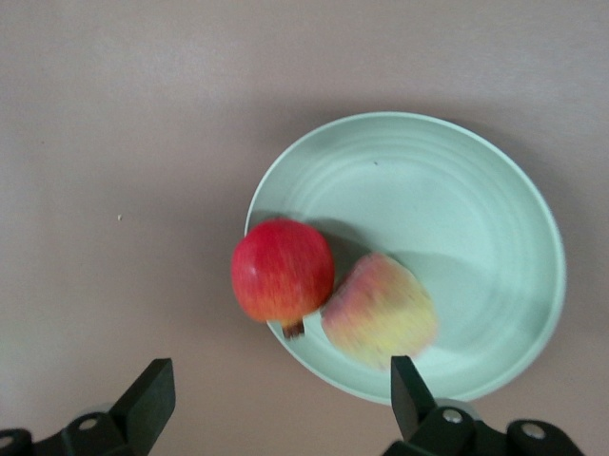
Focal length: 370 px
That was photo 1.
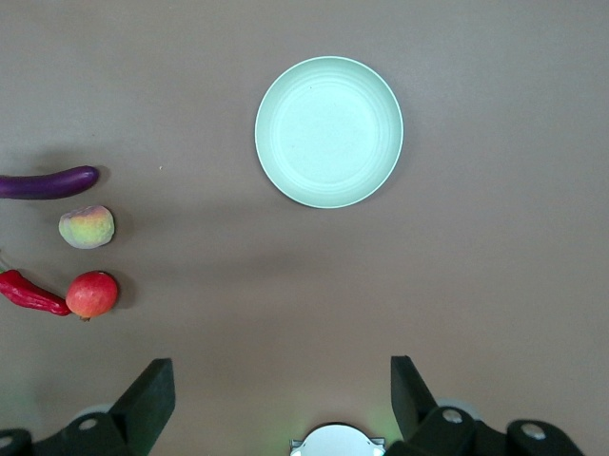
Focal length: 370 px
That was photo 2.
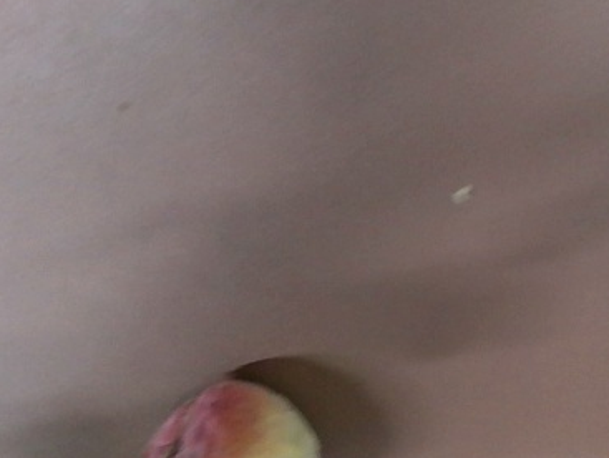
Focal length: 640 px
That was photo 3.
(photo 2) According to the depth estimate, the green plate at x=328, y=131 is 571 mm from the camera.
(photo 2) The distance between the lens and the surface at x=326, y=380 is 683 mm.
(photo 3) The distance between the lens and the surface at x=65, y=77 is 242 mm.
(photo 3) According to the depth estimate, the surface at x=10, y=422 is 363 mm from the camera.
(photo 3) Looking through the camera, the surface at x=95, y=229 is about 273 mm away.
